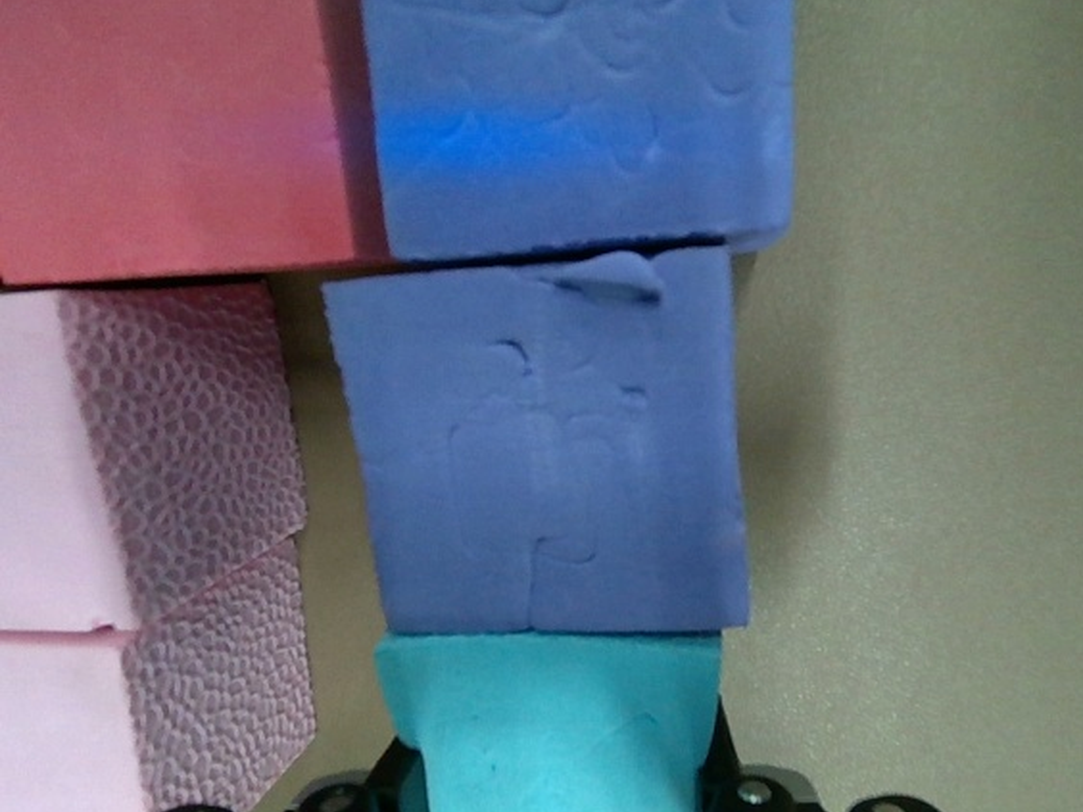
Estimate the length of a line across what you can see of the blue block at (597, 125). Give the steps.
True size: about 5.8 cm
Edges: (377, 125), (792, 125)
Size in the image = 792 - 377 = 415 px
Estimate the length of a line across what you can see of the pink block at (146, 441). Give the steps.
True size: about 6.0 cm
Edges: (141, 290), (154, 618)
Size in the image = sqrt((154 - 141)^2 + (618 - 290)^2) = 328 px
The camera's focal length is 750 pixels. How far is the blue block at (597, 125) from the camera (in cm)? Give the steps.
Depth = focal length * true size / size in the image = 750 * 5.8 / 415 = 10.5 cm
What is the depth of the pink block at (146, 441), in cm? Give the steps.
Depth = focal length * true size / size in the image = 750 * 6.0 / 328 = 13.7 cm
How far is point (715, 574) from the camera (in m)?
0.115
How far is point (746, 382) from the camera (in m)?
0.169
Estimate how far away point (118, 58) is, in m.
0.108
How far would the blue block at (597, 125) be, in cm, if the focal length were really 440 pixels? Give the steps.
Depth = focal length * true size / size in the image = 440 * 5.8 / 415 = 6.1 cm
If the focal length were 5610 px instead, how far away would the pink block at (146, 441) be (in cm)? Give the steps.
Depth = focal length * true size / size in the image = 5610 * 6.0 / 328 = 102.6 cm
